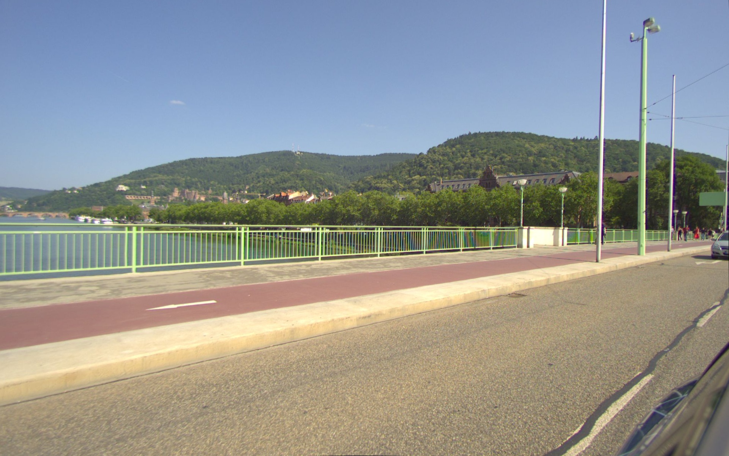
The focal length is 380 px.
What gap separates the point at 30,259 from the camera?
715cm

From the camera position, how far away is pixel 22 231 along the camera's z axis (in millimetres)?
7097

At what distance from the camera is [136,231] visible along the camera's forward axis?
8.33 meters

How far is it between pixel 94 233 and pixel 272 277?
12.3 feet

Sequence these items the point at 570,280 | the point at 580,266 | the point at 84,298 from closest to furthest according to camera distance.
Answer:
the point at 84,298, the point at 570,280, the point at 580,266

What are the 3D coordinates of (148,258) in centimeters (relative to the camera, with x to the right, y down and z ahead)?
(-472, 76, 843)

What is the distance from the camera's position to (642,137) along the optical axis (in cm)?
1793

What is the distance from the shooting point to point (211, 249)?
363 inches

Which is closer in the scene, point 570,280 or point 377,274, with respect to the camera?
point 377,274

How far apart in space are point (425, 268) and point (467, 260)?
276 centimetres

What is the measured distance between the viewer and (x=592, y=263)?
1301 centimetres

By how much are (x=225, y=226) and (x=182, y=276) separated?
1848 millimetres

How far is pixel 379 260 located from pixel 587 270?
641 cm

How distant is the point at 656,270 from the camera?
43.5ft

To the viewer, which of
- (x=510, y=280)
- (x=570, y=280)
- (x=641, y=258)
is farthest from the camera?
(x=641, y=258)

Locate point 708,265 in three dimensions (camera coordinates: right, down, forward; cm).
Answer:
(1407, 161, 1522)

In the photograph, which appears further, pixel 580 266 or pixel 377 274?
pixel 580 266

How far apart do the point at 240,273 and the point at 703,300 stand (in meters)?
9.92

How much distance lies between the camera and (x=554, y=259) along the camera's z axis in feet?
46.5

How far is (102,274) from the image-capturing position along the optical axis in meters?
8.12

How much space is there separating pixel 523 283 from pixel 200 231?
7.83 m

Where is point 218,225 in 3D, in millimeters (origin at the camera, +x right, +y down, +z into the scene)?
(-3554, 44, 9476)
